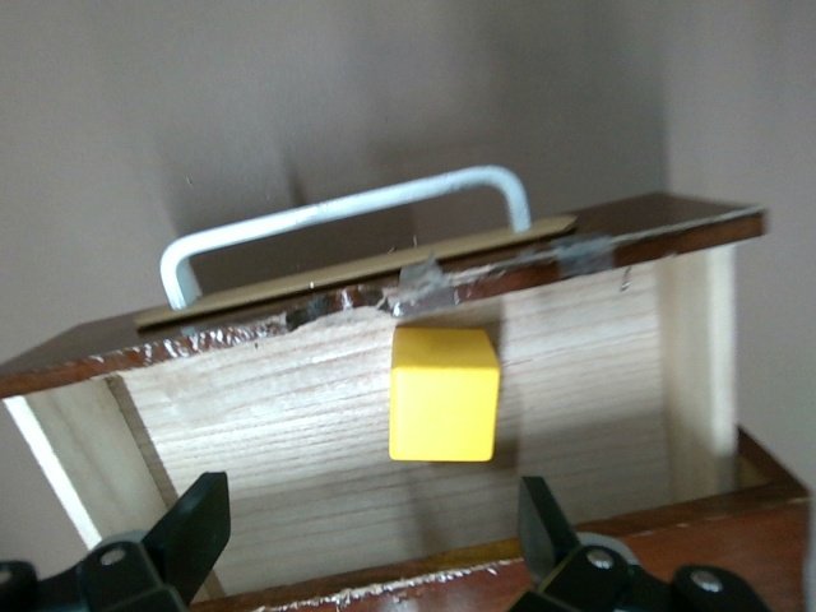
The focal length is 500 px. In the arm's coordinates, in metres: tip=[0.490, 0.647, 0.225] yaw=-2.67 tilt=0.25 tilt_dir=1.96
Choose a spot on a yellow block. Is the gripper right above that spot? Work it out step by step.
Yellow block: at (443, 369)
Going straight down, the gripper lands at: (388, 394)
Error right in the image ≈ 0.024 m
Error up in the image ≈ 0.012 m
Image right, in the arm's axes = (cos(yaw), sin(yaw)) = (cos(-2.67), sin(-2.67)) = (-0.891, -0.454)
Image up, in the arm's axes = (-sin(yaw), cos(yaw)) = (0.454, -0.891)
Move = error right * image right + error up * image up = 0.024 * (-0.891, -0.454) + 0.012 * (0.454, -0.891) = (-0.016, -0.022) m
New position = tip + move = (0.490, 0.647) + (-0.016, -0.022) = (0.474, 0.625) m
Length of the move = sqrt((-0.016)^2 + (-0.022)^2) = 0.027 m
Lined up (within 0.02 m)? 0.027 >= 0.02, so no
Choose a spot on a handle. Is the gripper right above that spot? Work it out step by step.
Handle: at (182, 290)
Going straight down, the gripper lands at: (388, 394)
Error right in the image ≈ -0.095 m
Error up in the image ≈ 0.042 m
Image right, in the arm's axes = (cos(yaw), sin(yaw)) = (cos(-2.67), sin(-2.67)) = (-0.891, -0.454)
Image up, in the arm's axes = (-sin(yaw), cos(yaw)) = (0.454, -0.891)
Move = error right * image right + error up * image up = -0.095 * (-0.891, -0.454) + 0.042 * (0.454, -0.891) = (0.104, 0.006) m
New position = tip + move = (0.490, 0.647) + (0.104, 0.006) = (0.594, 0.653) m
Length of the move = sqrt(0.104^2 + 0.006^2) = 0.104 m
Lined up (within 0.02 m)? 0.104 >= 0.02, so no
